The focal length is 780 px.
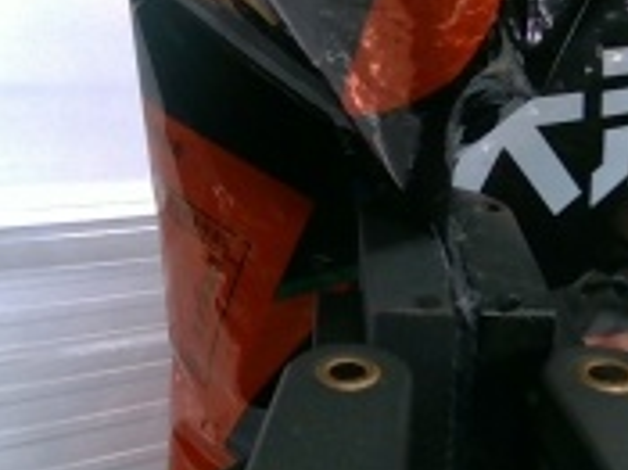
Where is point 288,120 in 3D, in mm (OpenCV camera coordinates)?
(-3, -15, 104)

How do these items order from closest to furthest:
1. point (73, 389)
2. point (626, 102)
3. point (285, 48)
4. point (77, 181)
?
point (285, 48) < point (626, 102) < point (73, 389) < point (77, 181)

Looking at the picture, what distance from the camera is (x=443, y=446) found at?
8.5 cm

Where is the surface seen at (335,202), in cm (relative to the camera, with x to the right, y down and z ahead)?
(0.3, -0.5, 10.9)

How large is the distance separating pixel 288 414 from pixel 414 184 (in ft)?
0.133

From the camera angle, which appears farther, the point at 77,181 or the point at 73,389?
the point at 77,181

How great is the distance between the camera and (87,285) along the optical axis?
0.207m

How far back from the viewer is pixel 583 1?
11.2cm

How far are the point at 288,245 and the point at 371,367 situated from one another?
0.141 ft

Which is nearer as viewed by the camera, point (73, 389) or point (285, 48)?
point (285, 48)

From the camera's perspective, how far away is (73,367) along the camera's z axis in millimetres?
190

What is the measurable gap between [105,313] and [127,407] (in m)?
0.027

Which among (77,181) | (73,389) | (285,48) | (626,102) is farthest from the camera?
(77,181)

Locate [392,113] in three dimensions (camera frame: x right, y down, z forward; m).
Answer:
(0.010, -0.015, 0.095)

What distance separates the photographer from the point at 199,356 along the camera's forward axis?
0.479 ft

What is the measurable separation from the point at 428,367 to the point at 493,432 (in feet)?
0.037

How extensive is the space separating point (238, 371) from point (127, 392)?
0.065 m

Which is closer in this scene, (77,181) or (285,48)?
(285,48)

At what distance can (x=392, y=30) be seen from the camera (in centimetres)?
10.6

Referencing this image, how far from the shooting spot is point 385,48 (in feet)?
0.336

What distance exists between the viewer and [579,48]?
0.115 meters

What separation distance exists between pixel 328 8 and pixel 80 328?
4.79 inches

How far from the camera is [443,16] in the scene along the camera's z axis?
0.344 feet
